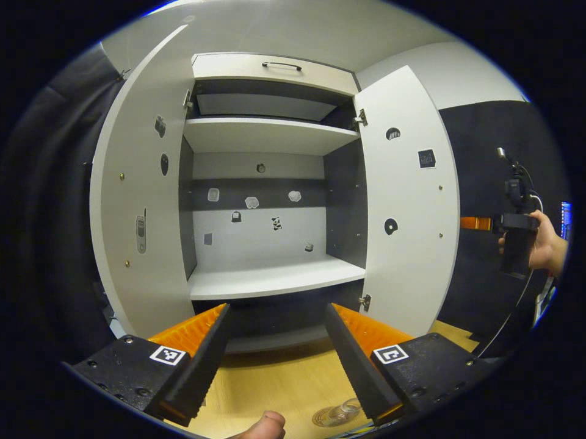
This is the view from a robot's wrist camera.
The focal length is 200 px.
Question: Please estimate how far the cabinet at (273, 277) lies from pixel (378, 98). Round it.
Answer: ~0.60 meters.

Question: Depth to the cabinet at (273, 277), please. Round it.
Answer: ~0.48 meters.

Question: does pixel (253, 281) exceed 1 meter in distance from the camera
Write 1 for yes and 0 for no.
Answer: 0

Question: How far off is pixel (253, 105) from whoever took this picture? Round it.
Answer: ~0.54 meters.

